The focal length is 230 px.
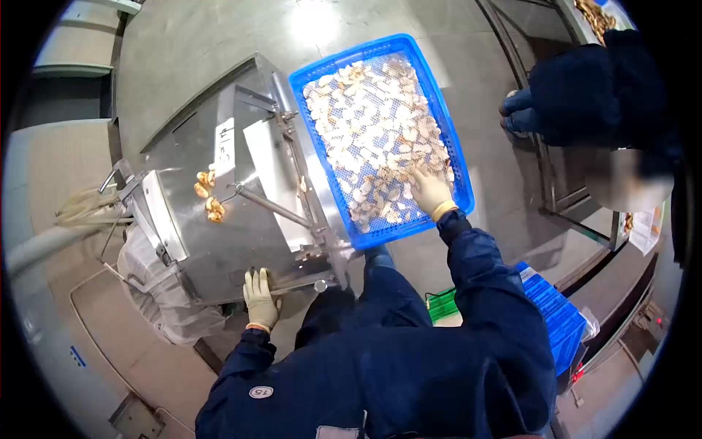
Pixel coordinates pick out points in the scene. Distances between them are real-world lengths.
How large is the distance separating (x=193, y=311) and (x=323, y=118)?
1.04 metres

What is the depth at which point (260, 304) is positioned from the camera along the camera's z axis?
53.6 cm

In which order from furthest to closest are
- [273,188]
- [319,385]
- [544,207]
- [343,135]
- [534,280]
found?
[544,207] → [534,280] → [343,135] → [273,188] → [319,385]

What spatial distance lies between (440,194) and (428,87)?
1.102 feet

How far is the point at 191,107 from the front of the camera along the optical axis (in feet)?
1.50

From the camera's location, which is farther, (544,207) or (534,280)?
(544,207)

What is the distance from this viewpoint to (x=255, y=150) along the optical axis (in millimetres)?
470

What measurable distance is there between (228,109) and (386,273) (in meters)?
0.67

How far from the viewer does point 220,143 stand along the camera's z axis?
0.808 ft

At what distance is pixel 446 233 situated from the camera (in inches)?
17.37

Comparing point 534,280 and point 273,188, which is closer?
point 273,188

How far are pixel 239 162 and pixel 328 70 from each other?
40.2cm

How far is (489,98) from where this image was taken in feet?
3.39

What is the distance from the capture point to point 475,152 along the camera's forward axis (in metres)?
1.13

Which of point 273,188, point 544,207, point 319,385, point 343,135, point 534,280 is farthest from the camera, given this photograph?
point 544,207

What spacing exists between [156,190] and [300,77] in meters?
0.58

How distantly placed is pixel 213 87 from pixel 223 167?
0.40 meters

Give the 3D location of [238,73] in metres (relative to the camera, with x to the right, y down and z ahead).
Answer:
(-0.259, -0.336, 0.427)

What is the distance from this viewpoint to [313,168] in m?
0.54

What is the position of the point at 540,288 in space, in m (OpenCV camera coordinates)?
(1.109, 0.434, 0.860)

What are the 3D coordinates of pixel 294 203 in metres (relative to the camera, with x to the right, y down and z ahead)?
(-0.111, -0.018, 0.486)

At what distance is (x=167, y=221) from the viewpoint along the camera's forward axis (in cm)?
55.5

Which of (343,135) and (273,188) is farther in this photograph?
(343,135)
